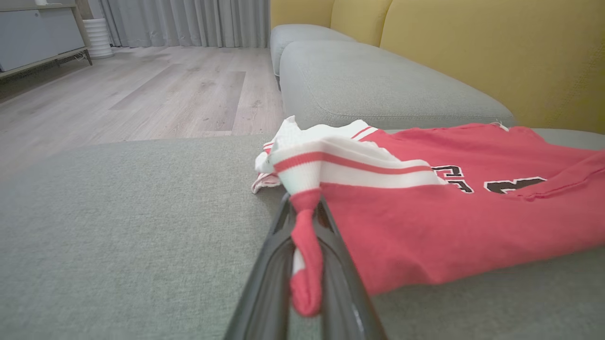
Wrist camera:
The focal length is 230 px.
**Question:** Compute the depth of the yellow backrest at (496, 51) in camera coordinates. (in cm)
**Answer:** Depth: 66.8 cm.

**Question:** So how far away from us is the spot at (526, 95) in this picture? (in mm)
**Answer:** Its depth is about 591 mm.

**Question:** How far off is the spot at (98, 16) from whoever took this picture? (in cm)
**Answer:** It's about 238.9 cm away.

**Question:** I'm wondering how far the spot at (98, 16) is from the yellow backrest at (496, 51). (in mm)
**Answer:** Roughly 3598 mm.

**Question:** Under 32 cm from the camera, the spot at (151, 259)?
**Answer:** Yes.

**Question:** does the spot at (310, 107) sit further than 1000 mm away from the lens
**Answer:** No.

